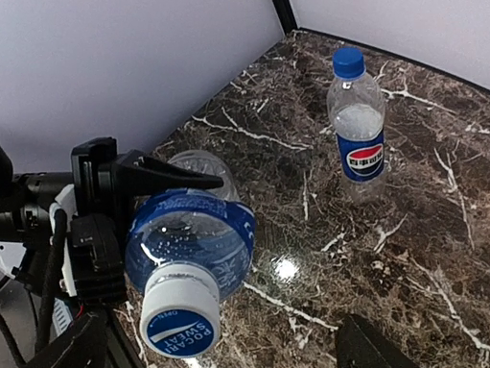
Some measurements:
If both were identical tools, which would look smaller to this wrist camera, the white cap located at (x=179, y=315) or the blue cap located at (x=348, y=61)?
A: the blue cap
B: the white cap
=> A: the blue cap
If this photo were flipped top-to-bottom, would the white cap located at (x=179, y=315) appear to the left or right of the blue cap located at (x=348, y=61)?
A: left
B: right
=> A: left
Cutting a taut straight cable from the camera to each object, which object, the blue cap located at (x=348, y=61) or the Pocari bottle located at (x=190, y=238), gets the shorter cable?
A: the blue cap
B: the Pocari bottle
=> B: the Pocari bottle
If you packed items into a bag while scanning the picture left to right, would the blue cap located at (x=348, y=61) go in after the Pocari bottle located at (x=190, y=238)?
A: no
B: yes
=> B: yes
